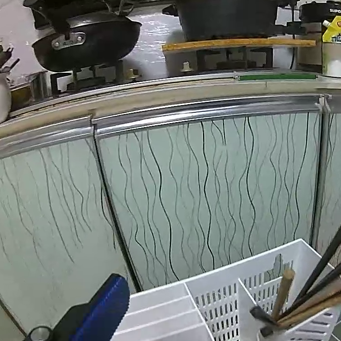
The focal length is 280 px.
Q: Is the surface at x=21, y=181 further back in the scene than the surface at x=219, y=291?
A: yes
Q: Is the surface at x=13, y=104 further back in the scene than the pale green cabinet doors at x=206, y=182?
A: yes
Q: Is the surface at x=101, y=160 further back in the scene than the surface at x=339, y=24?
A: no
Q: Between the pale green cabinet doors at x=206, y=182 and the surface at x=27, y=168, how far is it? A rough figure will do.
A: 0.37 metres
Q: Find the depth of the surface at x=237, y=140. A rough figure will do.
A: 0.52 metres
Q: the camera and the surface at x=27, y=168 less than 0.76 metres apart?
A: yes
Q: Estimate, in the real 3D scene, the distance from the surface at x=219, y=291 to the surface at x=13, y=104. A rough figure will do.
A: 0.68 metres
